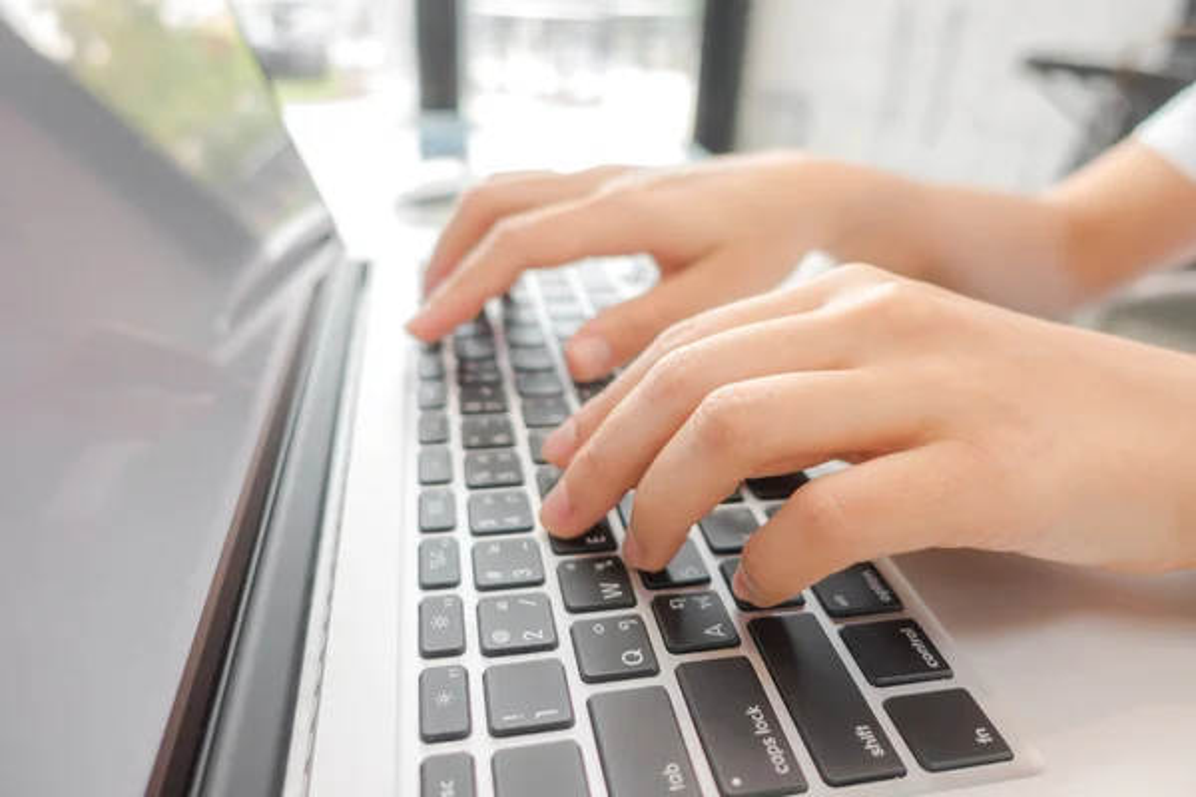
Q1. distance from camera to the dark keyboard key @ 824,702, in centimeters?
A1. 17 cm

